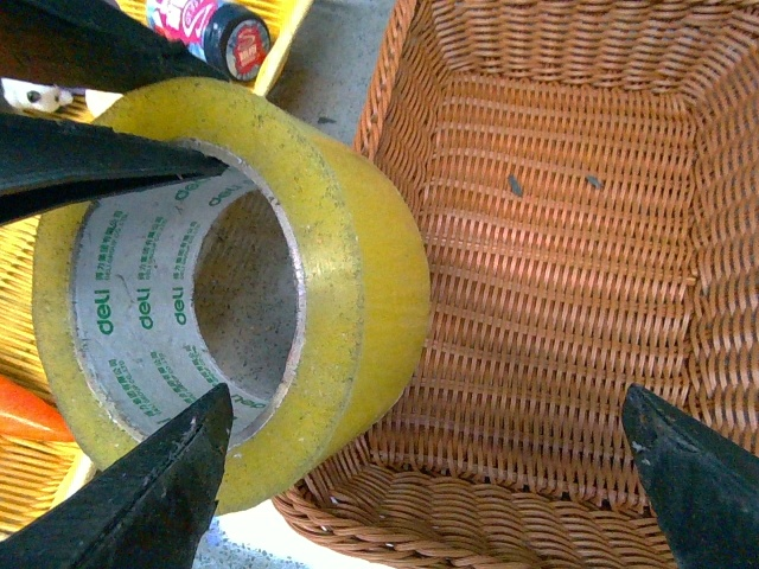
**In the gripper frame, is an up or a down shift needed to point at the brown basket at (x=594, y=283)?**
down

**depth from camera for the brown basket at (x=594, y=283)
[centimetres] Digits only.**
27.5

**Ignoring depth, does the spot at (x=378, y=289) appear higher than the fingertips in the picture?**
yes

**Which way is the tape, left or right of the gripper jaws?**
left

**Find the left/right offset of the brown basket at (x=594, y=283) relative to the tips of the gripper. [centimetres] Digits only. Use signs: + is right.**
11.7

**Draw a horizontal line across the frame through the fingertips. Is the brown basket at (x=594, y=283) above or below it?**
above

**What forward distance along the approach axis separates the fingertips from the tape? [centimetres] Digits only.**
19.4

